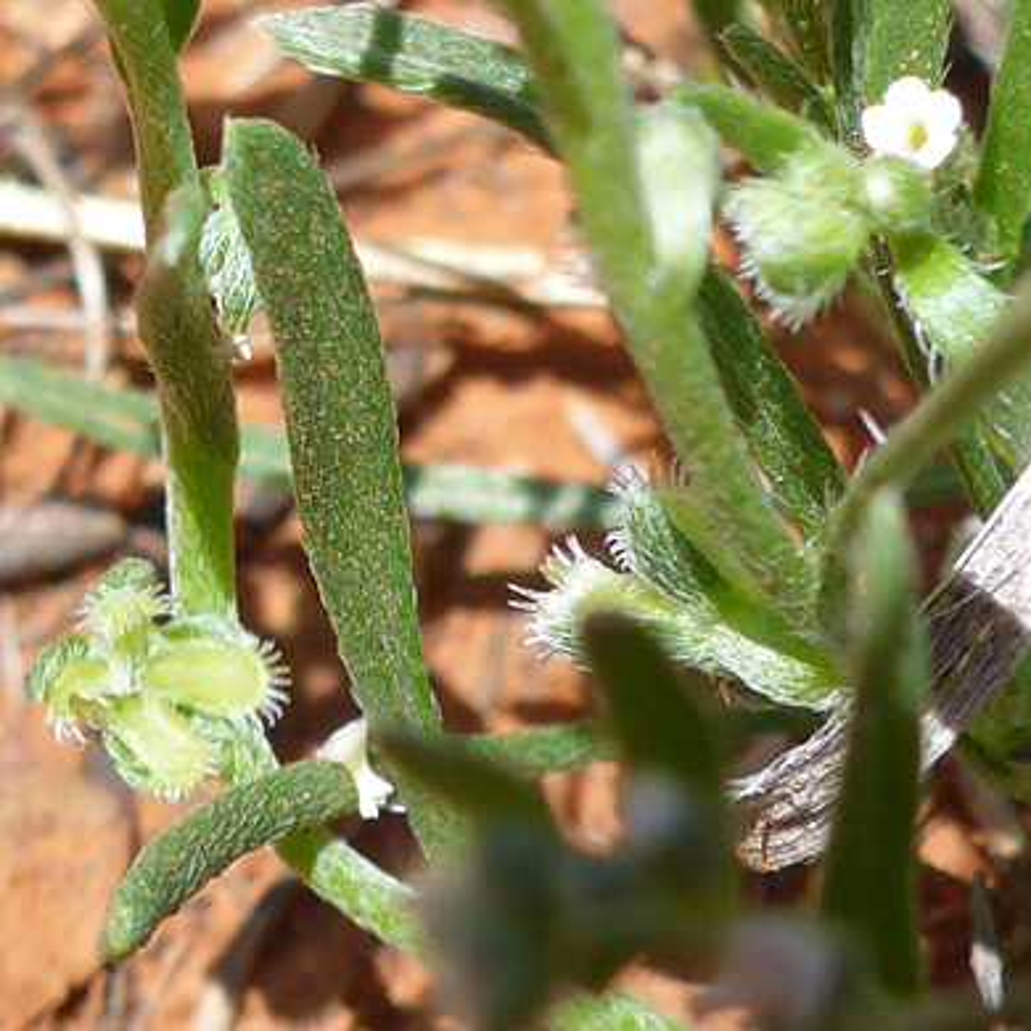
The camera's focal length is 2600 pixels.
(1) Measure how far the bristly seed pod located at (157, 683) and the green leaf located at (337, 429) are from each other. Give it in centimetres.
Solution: 0.8 centimeters
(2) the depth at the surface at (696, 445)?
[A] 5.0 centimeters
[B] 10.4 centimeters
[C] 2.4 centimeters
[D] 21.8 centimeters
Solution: A
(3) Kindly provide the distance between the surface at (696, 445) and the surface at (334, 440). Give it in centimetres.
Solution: 1.3 centimeters
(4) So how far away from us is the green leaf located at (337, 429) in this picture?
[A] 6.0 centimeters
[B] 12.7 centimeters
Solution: A
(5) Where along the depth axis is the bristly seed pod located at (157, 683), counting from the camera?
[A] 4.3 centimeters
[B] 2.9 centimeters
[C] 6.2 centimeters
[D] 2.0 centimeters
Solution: C
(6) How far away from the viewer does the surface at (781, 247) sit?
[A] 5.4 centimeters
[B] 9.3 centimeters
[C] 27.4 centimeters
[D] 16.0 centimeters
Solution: A
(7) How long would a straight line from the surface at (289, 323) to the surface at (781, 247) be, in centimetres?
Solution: 1.2 centimeters
